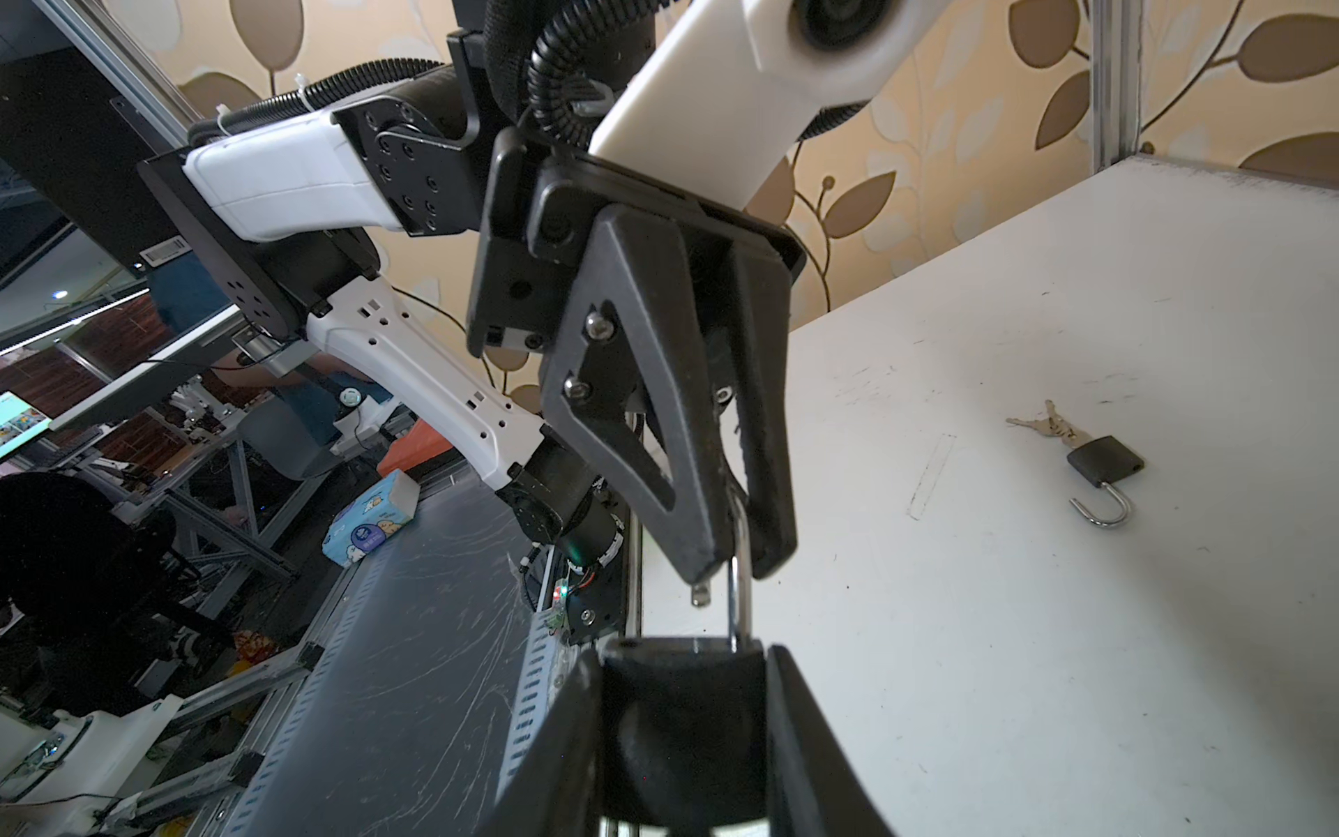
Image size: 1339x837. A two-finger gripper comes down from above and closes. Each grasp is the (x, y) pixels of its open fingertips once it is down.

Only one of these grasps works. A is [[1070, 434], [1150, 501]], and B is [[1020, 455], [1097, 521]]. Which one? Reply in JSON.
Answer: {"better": "A", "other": "misses"}

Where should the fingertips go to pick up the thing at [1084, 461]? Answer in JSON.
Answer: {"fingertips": [[1066, 481], [1143, 450]]}

